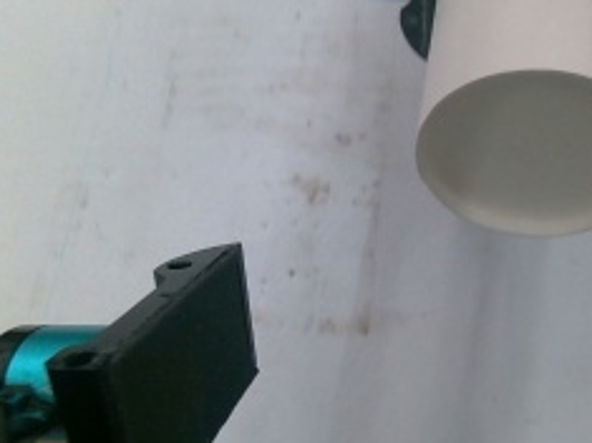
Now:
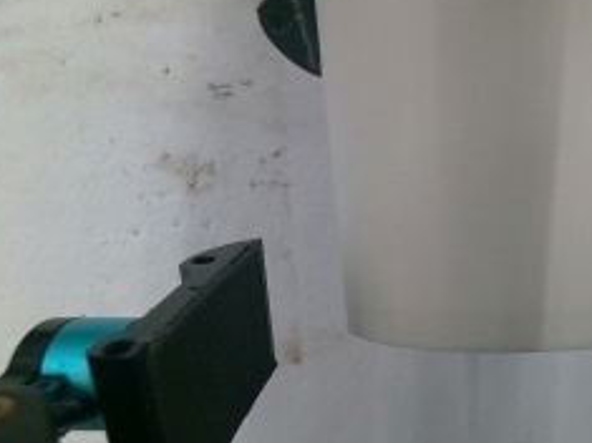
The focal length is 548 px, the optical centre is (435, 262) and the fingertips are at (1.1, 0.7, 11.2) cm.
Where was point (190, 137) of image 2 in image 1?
[317, 165]
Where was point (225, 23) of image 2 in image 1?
[356, 98]
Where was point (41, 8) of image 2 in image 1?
[236, 80]
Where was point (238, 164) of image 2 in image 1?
[346, 188]
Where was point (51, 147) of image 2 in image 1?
[220, 163]
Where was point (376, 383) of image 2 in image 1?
[422, 357]
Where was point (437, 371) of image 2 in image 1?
[470, 351]
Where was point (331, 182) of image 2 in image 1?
[411, 207]
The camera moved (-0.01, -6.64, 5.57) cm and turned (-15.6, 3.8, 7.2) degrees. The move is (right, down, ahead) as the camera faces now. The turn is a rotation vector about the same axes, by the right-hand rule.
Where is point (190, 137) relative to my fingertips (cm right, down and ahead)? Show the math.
Same point in image 1: (317, 165)
Lens distortion: small
With the camera's turn undone = (317, 165) rotated by (15.6, -3.8, -7.2) degrees = (243, 16)
Shift in y = 16 − 137 = -121 px
Pixels from centre = 16 − 262 = -246 px
Depth = (focal length × move down − pixels from centre × move ahead) ÷ shift = (548 × (-6.64) − (-246) × 5.57) ÷ (-121) = (-3638.72 − (-1370.22)) ÷ (-121) = -2268.5 ÷ (-121) = 18.7 cm
Right of the camera = (x − centre x) × depth ÷ focal length = (190 − 435) × 18.7 ÷ 548 = -8.4 cm
Down from the camera = (y − centre y) × depth ÷ focal length = (137 − 262) × 18.7 ÷ 548 = -4.3 cm
Offset = (right, down, depth) − fingertips = (-8.4, -4.3, 18.7) − (1.1, 0.7, 11.2) = (-9.5, -5.0, 7.5) cm
If I closed now, would that point be between the fingertips? no
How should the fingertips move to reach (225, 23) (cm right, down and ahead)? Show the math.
Same point in image 1: (356, 98)
Lens distortion: small
With the camera's turn undone = (356, 98) rotated by (15.6, -3.8, -7.2) degrees = (272, -71)
Shift in y = -71 − 23 = -94 px
Pixels from centre = -71 − 262 = -333 px
Depth = (focal length × move down − pixels from centre × move ahead) ÷ shift = (548 × (-6.64) − (-333) × 5.57) ÷ (-94) = (-3638.72 − (-1854.81)) ÷ (-94) = -1783.91 ÷ (-94) = 19.0 cm
Right of the camera ≈ -7.4 cm
Down from the camera ≈ -8.4 cm
Offset = (right, down, depth) − fingertips = (-7.4, -8.4, 19.0) − (1.1, 0.7, 11.2) = (-8.5, -9.1, 7.8) cm
If I closed now, would that point be between the fingertips? no
